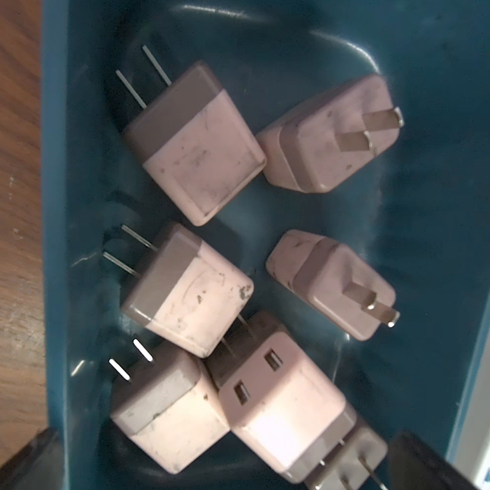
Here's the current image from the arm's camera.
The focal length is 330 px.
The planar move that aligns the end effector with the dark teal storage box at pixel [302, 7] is 35 mm right and 104 mm up.
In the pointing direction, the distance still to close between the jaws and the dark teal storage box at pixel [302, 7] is 104 mm.
